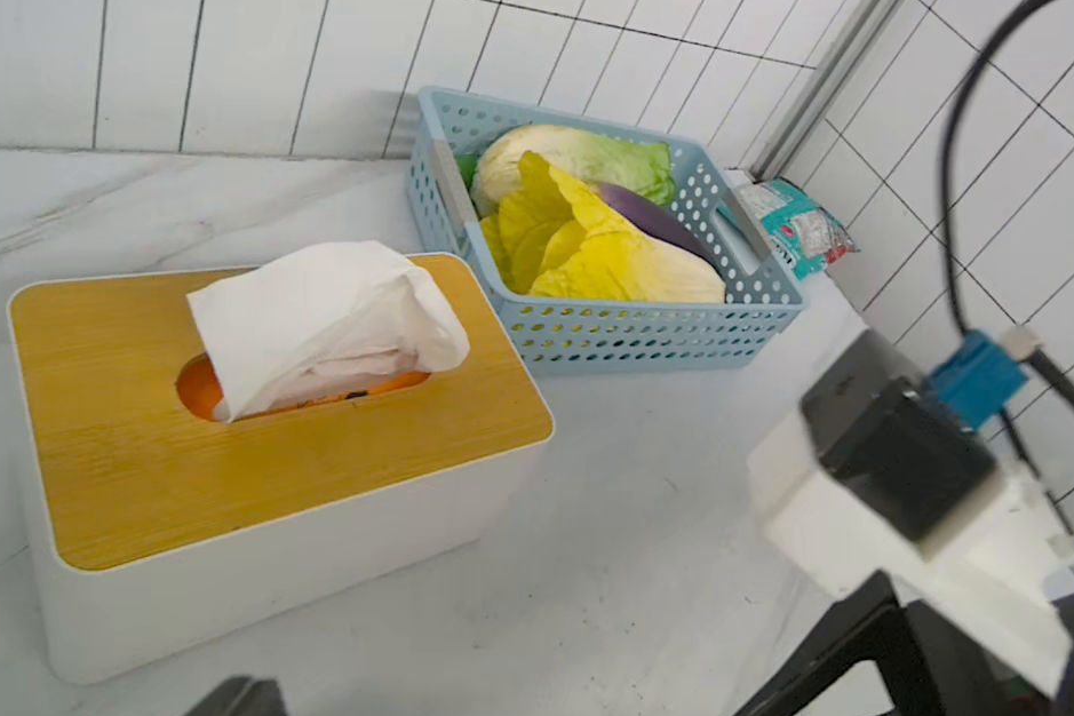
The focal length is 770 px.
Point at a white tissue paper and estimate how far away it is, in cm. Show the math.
Pixel: (342, 316)
Opposite edges: (205, 348), (443, 293)
Size in the image = √((443 - 205)² + (348 - 293)²) = 244 px
True size ≈ 10.4 cm
Depth = focal length × true size / size in the image = 770 × 10.4 / 244 = 32.8 cm
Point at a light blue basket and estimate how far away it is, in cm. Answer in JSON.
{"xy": [571, 335], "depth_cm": 52.3}
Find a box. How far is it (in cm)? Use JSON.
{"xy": [197, 526], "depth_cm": 28.4}
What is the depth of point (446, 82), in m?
0.66
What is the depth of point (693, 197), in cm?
72.7
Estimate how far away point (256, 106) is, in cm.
57.4
